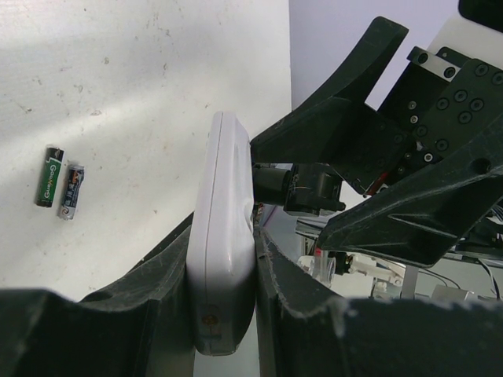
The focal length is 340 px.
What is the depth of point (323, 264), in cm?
101.7
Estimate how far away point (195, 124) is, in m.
0.41
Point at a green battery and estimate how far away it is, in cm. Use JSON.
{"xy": [54, 153], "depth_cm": 24.2}
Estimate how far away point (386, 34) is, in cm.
20.6
